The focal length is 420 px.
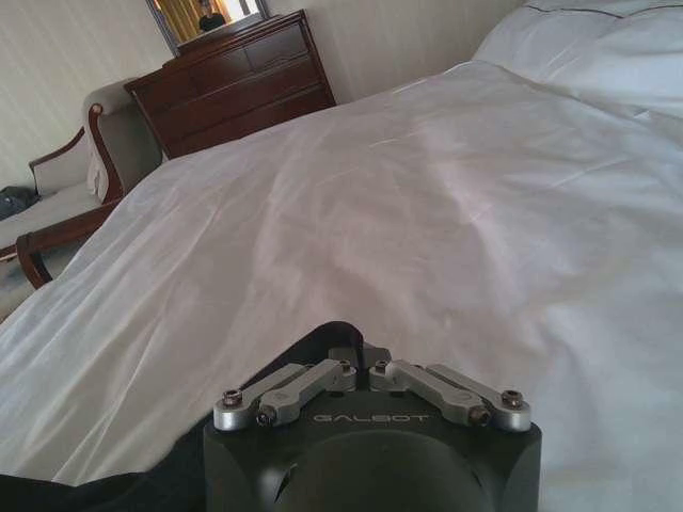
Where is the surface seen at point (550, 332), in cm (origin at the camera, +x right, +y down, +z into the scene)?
(15.6, 5.4, 30.3)

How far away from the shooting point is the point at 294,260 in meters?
0.518

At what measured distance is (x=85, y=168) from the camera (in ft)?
9.856

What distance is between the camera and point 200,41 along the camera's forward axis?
8.879 feet

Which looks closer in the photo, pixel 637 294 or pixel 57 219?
pixel 637 294

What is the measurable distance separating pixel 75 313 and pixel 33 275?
0.957 m

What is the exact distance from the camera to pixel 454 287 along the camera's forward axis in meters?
0.379

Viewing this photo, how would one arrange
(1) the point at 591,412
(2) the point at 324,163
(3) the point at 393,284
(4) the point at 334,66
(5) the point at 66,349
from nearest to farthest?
1. (1) the point at 591,412
2. (3) the point at 393,284
3. (5) the point at 66,349
4. (2) the point at 324,163
5. (4) the point at 334,66

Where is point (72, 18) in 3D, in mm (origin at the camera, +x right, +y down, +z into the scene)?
(-1687, -1534, 2641)

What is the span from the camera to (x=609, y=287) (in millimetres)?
311

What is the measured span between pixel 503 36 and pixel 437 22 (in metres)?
1.992

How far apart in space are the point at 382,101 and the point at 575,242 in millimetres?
792

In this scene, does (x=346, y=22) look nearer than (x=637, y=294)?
No

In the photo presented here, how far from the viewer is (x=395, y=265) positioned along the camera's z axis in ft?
1.434

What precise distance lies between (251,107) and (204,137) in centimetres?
35.8

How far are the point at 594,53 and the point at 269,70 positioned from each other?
2123 mm

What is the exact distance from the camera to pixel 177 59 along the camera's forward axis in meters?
2.497

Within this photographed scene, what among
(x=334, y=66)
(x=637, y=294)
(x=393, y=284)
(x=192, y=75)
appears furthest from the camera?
(x=334, y=66)

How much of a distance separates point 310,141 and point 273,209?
0.296m

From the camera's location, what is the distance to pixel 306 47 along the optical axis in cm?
237.0

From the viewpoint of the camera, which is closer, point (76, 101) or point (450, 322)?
point (450, 322)

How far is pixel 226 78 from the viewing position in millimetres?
2442

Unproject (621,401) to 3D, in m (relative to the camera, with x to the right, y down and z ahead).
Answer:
(0.171, 0.086, 0.249)
